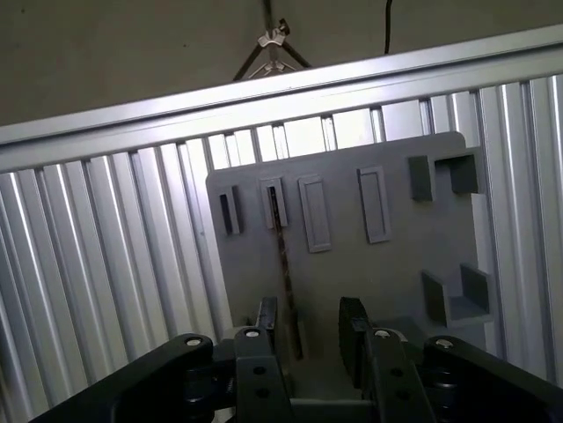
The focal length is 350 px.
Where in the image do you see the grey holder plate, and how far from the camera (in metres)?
(397, 265), 0.282 metres

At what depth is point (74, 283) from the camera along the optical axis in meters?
0.294

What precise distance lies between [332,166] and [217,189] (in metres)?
0.091

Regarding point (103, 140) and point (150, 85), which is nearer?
point (103, 140)

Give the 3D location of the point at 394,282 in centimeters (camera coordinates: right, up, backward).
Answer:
(9.2, -5.5, -28.3)

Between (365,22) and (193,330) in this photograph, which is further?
(365,22)

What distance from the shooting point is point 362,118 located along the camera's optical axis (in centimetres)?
27.6

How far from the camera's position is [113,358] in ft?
0.988

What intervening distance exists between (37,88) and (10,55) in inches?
4.78

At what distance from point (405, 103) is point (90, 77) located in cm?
108.3

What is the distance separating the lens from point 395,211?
27.7 cm

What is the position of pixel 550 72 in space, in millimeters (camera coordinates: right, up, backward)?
(211, 112, -271)

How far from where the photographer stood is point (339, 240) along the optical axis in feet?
0.917

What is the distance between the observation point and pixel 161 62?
3.393 feet

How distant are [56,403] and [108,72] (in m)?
1.004

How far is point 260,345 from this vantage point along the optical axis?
10.5 cm

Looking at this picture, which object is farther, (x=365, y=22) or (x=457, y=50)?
(x=365, y=22)

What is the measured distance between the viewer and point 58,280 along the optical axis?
0.964ft
